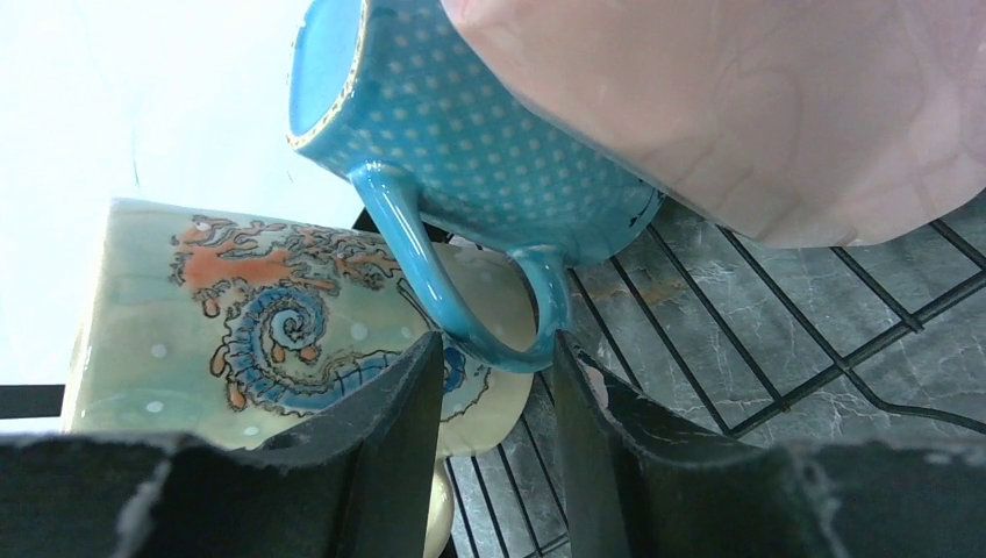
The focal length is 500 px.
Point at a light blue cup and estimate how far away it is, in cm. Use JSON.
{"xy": [405, 119], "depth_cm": 10.9}
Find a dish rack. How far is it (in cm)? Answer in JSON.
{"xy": [820, 342], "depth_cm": 14.9}
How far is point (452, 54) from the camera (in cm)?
10.3
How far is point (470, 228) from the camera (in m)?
0.14
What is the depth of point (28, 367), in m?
0.32
